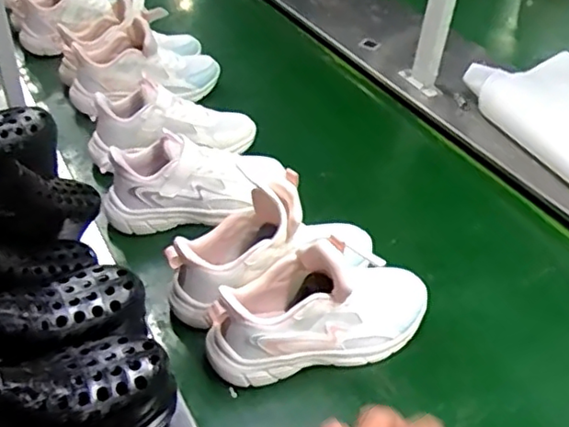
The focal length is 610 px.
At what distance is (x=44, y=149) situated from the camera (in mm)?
648

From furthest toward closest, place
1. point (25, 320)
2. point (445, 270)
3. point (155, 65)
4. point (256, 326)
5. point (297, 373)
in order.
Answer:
point (155, 65) > point (445, 270) > point (297, 373) > point (256, 326) > point (25, 320)

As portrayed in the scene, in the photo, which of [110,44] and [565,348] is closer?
[565,348]

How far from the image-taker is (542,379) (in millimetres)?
669

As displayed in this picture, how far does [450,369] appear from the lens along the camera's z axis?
2.179ft

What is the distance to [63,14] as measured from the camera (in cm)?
115.4

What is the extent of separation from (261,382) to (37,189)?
301mm

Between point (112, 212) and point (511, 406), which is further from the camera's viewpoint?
point (112, 212)

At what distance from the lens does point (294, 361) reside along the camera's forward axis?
2.059 ft

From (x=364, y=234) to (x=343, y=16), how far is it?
28.01 inches

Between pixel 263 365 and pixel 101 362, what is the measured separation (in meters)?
0.198

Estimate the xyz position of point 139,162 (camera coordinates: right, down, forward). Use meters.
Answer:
(-0.189, -0.066, 0.784)

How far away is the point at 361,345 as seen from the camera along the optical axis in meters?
0.653

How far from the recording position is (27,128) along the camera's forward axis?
663 mm

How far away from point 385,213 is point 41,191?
49.1 centimetres

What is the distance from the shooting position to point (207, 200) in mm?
802

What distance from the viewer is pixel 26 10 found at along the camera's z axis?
113.5 cm

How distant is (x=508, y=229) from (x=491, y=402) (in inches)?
11.68

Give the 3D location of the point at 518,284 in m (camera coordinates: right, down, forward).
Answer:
(0.289, 0.088, 0.777)

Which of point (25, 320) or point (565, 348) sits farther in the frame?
point (565, 348)

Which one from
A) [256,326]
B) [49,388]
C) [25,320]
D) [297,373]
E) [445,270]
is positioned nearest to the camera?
[49,388]

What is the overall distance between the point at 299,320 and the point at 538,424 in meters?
0.263

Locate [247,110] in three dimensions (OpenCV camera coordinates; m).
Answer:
(-0.063, -0.175, 1.045)
